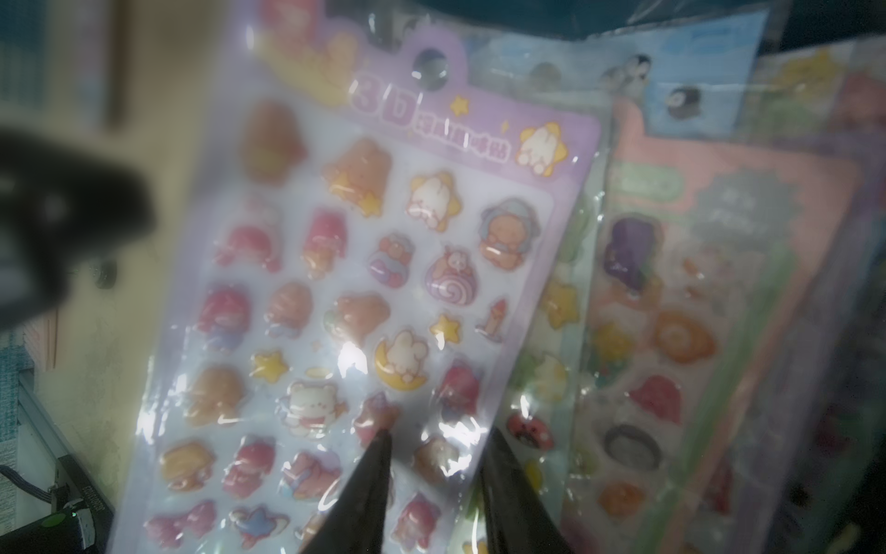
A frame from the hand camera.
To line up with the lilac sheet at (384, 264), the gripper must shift left.
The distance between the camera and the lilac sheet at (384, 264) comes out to 9.5 cm.
